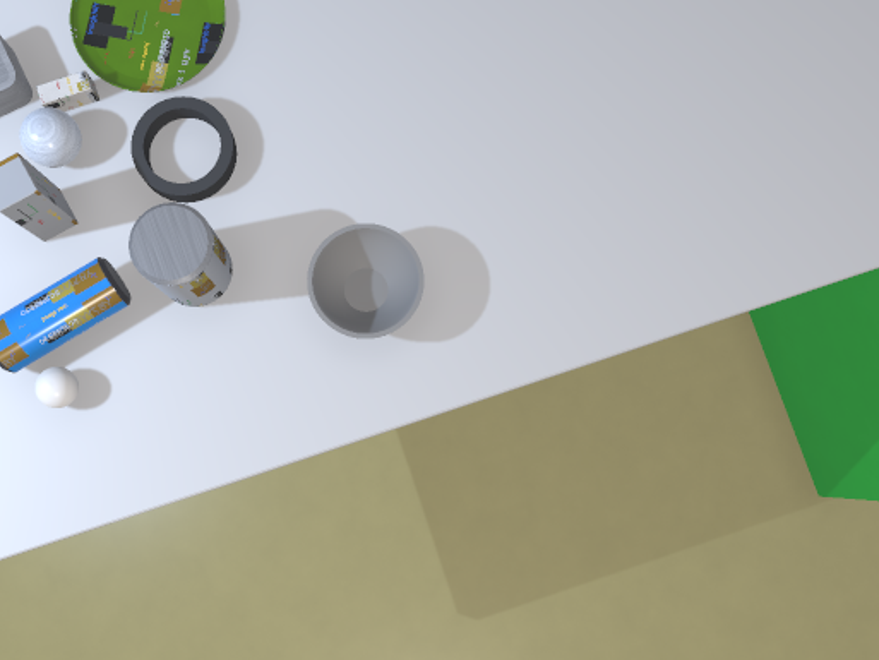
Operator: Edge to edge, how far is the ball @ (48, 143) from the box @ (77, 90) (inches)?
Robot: 0.3
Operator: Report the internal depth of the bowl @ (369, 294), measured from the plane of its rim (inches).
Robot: 1.7
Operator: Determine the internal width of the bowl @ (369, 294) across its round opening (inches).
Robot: 3.9
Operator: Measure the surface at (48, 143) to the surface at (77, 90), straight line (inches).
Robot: 2.7
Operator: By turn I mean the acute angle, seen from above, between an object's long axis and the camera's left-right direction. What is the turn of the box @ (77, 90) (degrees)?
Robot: 19
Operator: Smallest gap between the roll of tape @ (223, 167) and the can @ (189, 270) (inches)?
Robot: 1.3
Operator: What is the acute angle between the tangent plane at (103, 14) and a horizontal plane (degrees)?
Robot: 0
